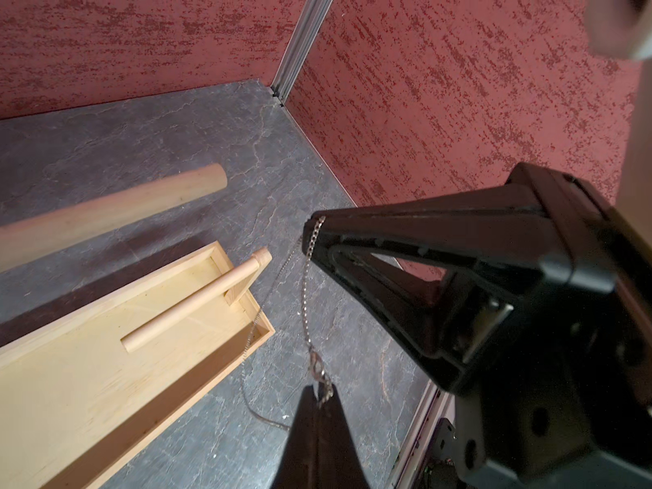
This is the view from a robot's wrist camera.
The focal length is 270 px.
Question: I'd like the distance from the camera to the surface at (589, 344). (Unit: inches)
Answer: 3.0 in

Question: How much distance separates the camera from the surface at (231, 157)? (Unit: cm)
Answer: 50.9 cm

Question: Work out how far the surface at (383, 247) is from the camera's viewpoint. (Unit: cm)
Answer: 9.8 cm

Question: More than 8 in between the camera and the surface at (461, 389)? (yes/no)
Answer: no

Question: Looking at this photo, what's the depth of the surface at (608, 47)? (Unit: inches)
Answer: 2.7 in

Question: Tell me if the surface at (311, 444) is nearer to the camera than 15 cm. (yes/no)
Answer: yes

